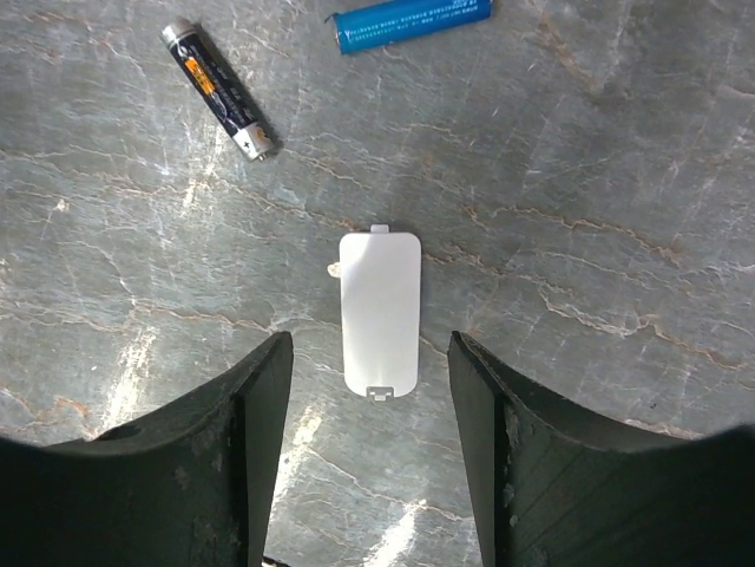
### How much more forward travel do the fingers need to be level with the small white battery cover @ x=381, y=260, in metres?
0.025 metres.

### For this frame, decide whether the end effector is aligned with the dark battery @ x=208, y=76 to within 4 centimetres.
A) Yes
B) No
B) No

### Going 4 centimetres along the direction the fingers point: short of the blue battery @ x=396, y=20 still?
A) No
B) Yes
B) Yes

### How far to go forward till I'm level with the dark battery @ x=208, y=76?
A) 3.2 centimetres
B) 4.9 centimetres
B) 4.9 centimetres

